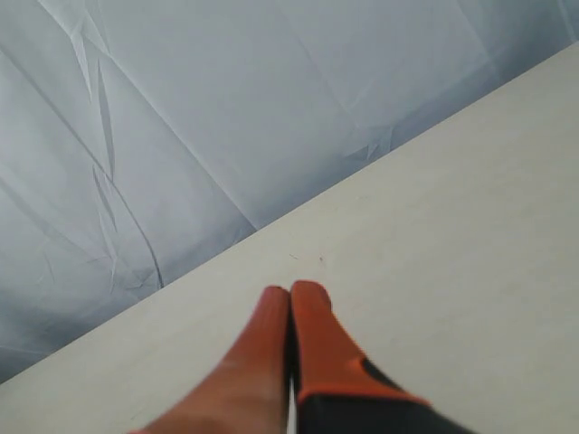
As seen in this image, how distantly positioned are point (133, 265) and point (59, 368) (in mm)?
207

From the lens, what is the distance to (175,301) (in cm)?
71.6

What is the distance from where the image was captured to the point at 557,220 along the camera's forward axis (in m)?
0.39

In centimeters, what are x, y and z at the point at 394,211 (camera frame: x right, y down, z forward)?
(13.1, 1.6, 54.6)

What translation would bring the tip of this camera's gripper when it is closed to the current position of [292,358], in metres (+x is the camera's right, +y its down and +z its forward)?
(-0.001, 0.003, -0.019)

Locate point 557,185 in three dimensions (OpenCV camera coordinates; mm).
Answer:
(251, -12, 419)

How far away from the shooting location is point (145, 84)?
684 millimetres

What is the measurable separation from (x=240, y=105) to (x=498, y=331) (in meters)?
0.50

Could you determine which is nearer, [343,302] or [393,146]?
[343,302]

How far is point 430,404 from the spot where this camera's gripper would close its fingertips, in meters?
0.24

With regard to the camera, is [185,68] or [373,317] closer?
[373,317]

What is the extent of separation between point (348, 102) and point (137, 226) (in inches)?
16.93

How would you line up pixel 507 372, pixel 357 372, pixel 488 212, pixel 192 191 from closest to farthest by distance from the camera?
1. pixel 357 372
2. pixel 507 372
3. pixel 488 212
4. pixel 192 191

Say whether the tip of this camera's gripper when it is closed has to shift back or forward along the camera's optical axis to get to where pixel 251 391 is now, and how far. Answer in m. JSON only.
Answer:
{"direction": "back", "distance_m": 0.049}

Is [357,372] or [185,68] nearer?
[357,372]

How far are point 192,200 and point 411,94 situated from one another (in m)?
0.41

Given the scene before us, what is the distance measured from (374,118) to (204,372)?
1.515ft

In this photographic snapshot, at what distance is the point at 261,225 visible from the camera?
811 mm

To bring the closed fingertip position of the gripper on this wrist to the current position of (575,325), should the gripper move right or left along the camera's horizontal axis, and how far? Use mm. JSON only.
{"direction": "right", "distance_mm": 191}

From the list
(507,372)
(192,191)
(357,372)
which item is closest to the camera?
(357,372)

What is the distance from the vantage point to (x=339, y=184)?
703 mm

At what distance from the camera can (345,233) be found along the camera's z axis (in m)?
0.57

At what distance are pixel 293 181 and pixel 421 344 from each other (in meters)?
0.45

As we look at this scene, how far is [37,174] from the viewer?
2.468 feet

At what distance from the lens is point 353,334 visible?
41.3cm

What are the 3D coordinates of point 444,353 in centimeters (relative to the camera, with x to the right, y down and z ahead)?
(11.9, 11.8, 34.2)

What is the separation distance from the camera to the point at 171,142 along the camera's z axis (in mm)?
729
